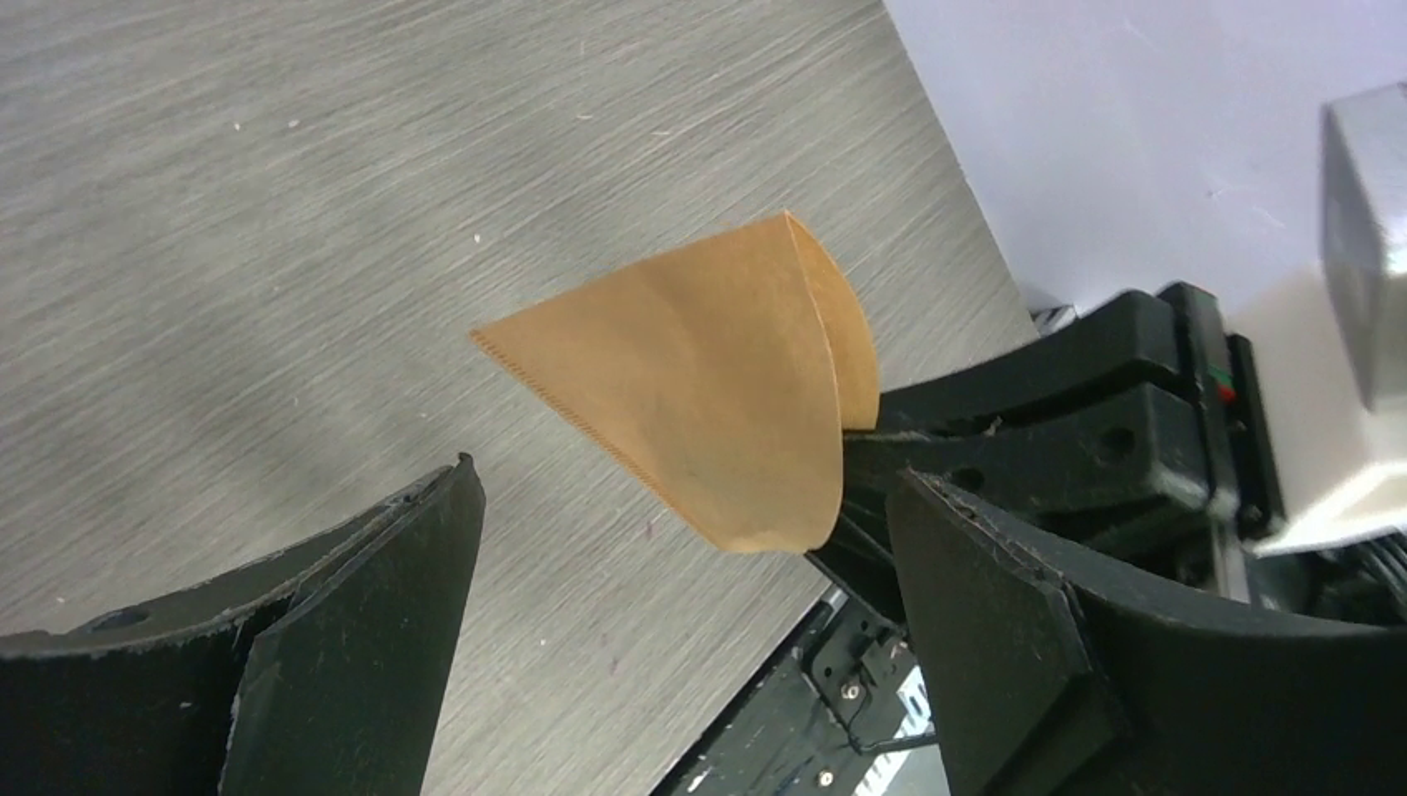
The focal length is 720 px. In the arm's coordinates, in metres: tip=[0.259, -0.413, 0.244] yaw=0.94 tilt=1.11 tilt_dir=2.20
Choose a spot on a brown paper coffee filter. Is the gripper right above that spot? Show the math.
Brown paper coffee filter: at (701, 357)
Spot straight below the gripper: (437, 498)
Gap right in the picture ≈ 0.005 m
Gap up in the picture ≈ 0.029 m
Picture right, in the arm's axes = (cos(yaw), sin(yaw)) = (cos(0.94), sin(0.94)) = (0.590, 0.808)
Picture up, in the arm's axes = (-sin(yaw), cos(yaw)) = (-0.808, 0.590)
Move = gap right × picture right + gap up × picture up = 0.005 × (0.590, 0.808) + 0.029 × (-0.808, 0.590) = (-0.020, 0.021) m
Goal = tip + move = (0.259, -0.413) + (-0.020, 0.021) = (0.239, -0.392) m
Length of the move = √((-0.020)² + 0.021²) = 0.029 m
Lined up (within 0.02 m)? 0.029 ≥ 0.02, so no
